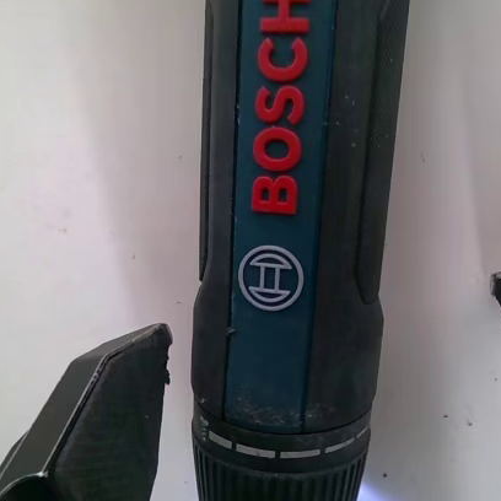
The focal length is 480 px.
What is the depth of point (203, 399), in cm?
9.2
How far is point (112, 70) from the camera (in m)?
0.104
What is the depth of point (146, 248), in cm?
11.5
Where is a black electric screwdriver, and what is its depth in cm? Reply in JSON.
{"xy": [305, 63], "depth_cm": 7.1}
